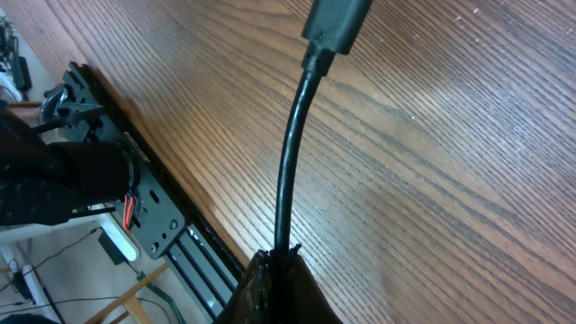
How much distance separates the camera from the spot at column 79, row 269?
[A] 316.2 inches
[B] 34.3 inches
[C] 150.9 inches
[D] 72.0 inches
[D]
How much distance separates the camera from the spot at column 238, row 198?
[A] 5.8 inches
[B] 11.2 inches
[B]
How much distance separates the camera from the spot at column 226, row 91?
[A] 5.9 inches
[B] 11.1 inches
[B]
